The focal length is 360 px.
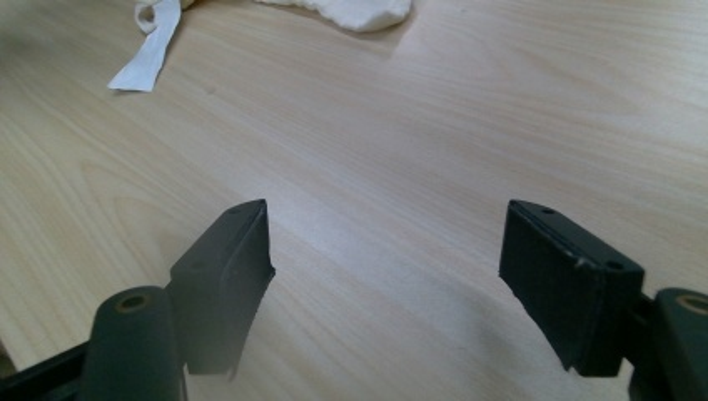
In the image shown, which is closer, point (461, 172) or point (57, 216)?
point (461, 172)

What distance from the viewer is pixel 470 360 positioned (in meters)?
0.12

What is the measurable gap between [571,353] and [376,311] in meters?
0.07

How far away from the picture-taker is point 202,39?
250mm

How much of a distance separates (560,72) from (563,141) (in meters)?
0.04

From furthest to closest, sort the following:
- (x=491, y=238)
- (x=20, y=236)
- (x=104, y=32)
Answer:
(x=104, y=32), (x=20, y=236), (x=491, y=238)

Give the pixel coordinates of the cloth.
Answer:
[351,9]

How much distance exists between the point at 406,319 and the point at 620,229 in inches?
3.39

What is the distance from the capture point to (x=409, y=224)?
149 millimetres

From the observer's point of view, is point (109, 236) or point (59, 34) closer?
point (109, 236)

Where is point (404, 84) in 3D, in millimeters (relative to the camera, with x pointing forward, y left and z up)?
(192, -28, 62)

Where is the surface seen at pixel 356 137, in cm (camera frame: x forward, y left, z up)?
(17.8, -0.2, 3.1)

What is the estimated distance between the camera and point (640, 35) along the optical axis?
181mm

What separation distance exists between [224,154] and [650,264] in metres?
0.19

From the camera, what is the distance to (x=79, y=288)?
16.0 centimetres

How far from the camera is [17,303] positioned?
0.16 meters

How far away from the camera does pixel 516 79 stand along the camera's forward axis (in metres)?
0.18

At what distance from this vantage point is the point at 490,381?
0.378 ft
